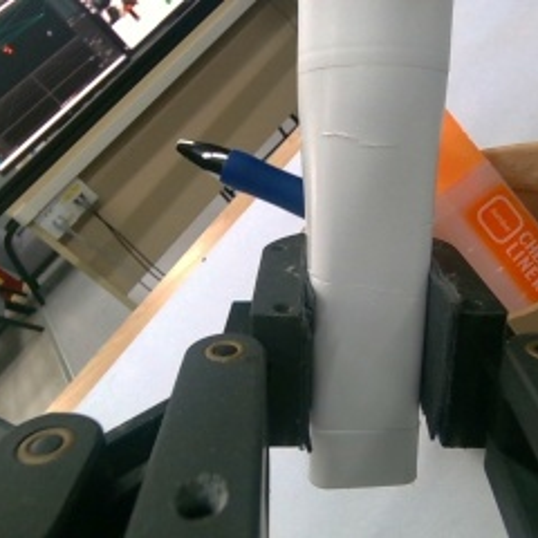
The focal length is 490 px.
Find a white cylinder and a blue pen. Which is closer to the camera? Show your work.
White cylinder: at (373, 41), depth ≈ 7.2 cm
Blue pen: at (247, 173), depth ≈ 14.5 cm
Depths: 7.2 < 14.5
Closer to the camera: white cylinder
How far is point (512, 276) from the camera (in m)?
0.136
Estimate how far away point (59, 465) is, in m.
0.053
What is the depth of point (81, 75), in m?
1.742
